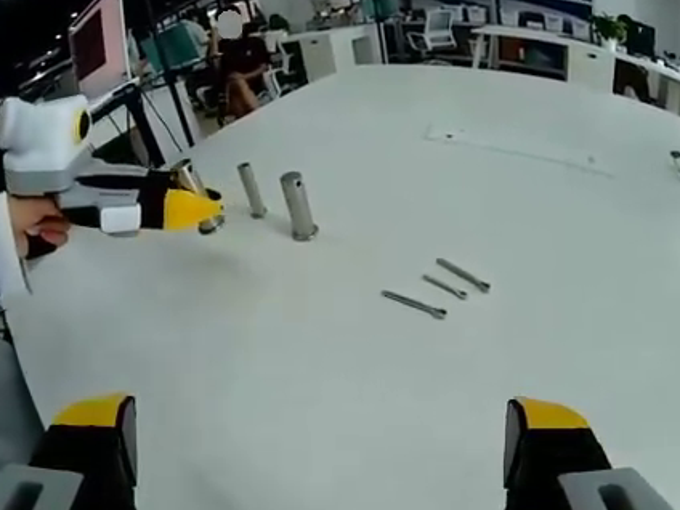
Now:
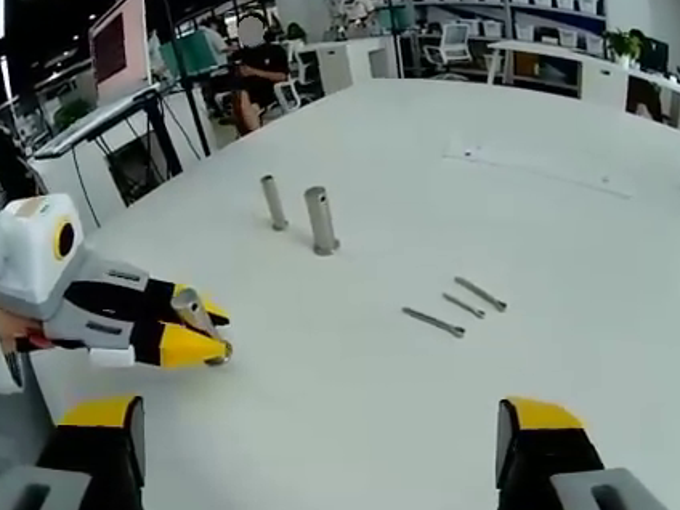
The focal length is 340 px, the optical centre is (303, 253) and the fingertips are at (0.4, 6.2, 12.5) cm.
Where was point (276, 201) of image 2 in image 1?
[254, 188]
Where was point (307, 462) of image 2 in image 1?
[291, 451]
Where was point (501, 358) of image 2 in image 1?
[484, 340]
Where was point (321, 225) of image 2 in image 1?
[299, 210]
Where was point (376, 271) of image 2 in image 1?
[355, 255]
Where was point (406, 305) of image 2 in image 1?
[386, 288]
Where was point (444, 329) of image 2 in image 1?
[426, 311]
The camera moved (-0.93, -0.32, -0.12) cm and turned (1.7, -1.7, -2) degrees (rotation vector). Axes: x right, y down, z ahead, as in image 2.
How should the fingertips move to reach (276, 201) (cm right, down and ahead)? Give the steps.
Match in image 1: (254, 188)
Lens distortion: small
Corrected for the turn = (254, 188) rotated by (-1.7, 1.7, 2) degrees = (267, 197)
Disparity in x = 267 - 276 = -9 px, too small to triangulate
Depth ≈ 36.4 cm
Right of the camera = (x - centre x) × depth / focal length = (276 - 303) × 36.4 / 340 = -2.9 cm
Down from the camera = (y - centre y) × depth / focal length = (201 - 253) × 36.4 / 340 = -5.6 cm
From the fingertips = (right, down, depth) - fingertips = (-2.9, -5.6, 36.4) - (0.4, 6.2, 12.5) = (-3.3, -11.8, 23.9) cm
If I closed now, would that point be between the fingertips? no
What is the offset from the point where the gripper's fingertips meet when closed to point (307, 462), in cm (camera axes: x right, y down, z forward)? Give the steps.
Match in image 1: (291, 451)
Lens distortion: too large to triangulate
Depth ≈ 17.5 cm
Right of the camera ≈ 0.2 cm
Down from the camera ≈ 12.5 cm
From the fingertips = (right, down, depth) - fingertips = (0.2, 12.5, 17.5) - (0.4, 6.2, 12.5) = (-0.2, 6.3, 5.0) cm
If I closed now, would that point be between the fingertips? no
